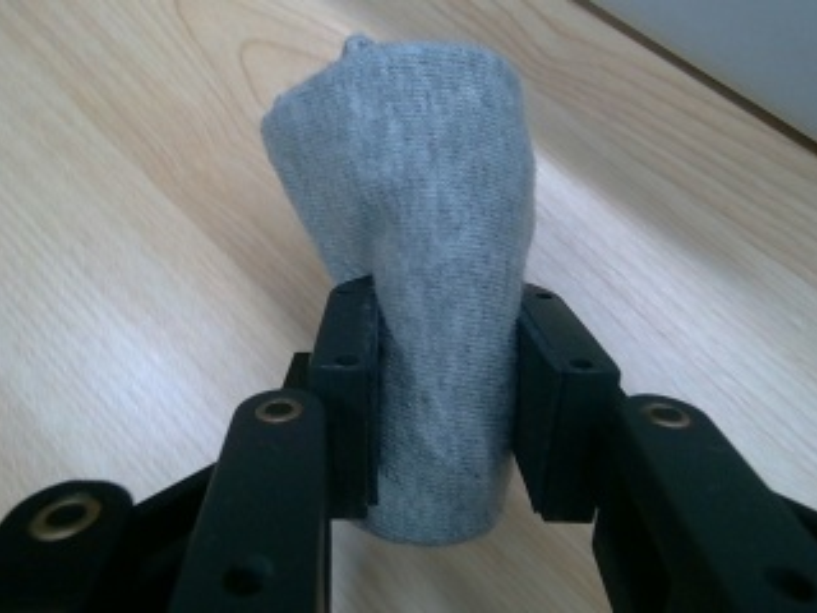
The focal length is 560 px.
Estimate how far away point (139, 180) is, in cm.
15.0
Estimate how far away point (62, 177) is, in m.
0.15
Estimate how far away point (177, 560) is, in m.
0.06
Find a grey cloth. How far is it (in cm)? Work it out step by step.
Position in the image: (397, 141)
Opposite edges: (374, 44), (497, 511)
Apparent size = sqrt((497 - 374)**2 + (511 - 44)**2) = 483 px
True size ~ 7.5 cm
Distance from the camera = focal length * true size / apparent size = 560 * 7.5 / 483 = 8.7 cm
